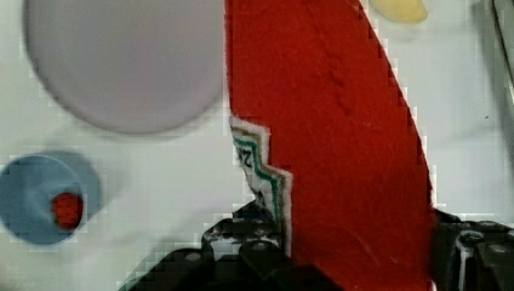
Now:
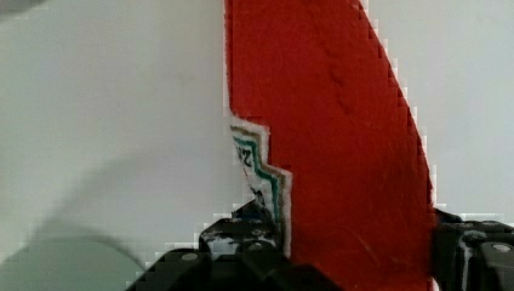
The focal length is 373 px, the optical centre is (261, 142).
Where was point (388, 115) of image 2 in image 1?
moved
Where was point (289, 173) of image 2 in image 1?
moved
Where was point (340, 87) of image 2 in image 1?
moved
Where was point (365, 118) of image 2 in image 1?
moved
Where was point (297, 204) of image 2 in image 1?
moved
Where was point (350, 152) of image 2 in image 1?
moved
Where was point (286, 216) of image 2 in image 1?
moved
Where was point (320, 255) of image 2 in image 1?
moved
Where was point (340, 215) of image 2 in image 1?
moved
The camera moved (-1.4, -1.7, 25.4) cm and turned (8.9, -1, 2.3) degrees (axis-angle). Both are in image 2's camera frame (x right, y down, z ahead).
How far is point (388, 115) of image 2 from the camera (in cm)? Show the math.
Match in image 1: it moved, so can't triangulate
Depth ≈ 13.8 cm
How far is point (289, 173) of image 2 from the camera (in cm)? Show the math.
Match in image 1: it moved, so can't triangulate
Depth ≈ 13.7 cm
